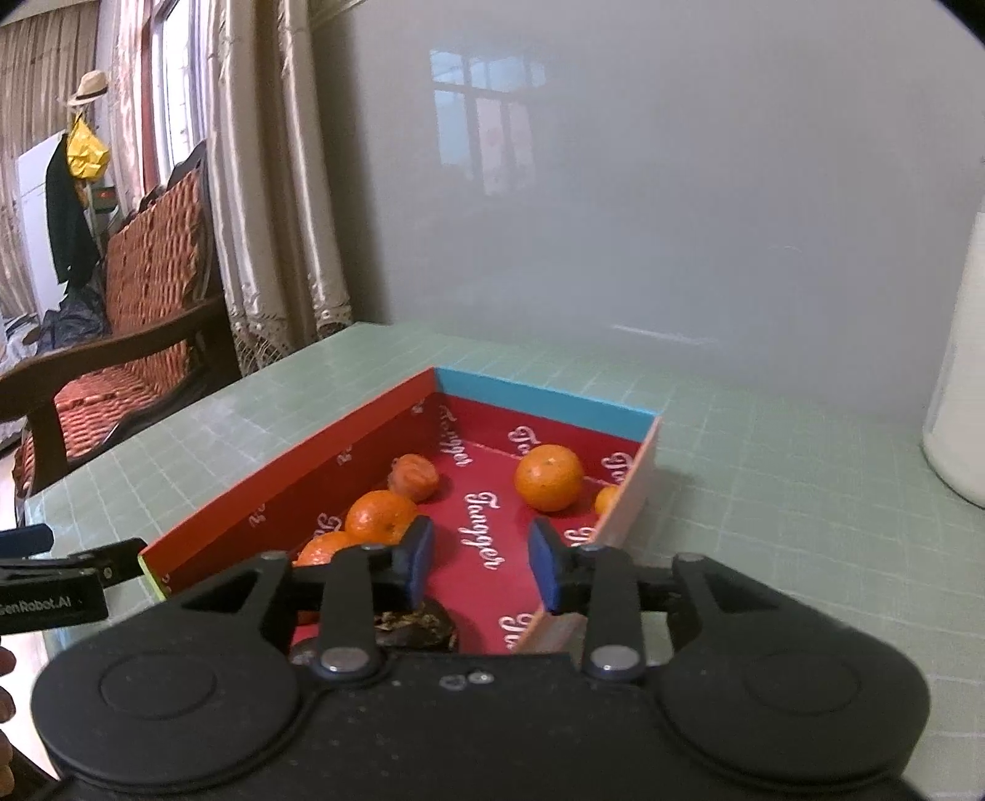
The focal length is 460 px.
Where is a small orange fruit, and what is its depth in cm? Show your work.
Position in the image: (415, 479)
Edges: (392, 466), (437, 488)
Size in the image = sqrt((437 - 392)**2 + (488 - 466)**2) = 50 px
True size ~ 3.1 cm
Distance = focal length * true size / size in the image = 460 * 3.1 / 50 = 28.5 cm
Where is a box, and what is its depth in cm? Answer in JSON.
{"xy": [473, 424], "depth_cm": 32.5}
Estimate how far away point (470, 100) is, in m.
0.442
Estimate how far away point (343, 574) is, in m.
0.082
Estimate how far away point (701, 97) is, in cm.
30.2
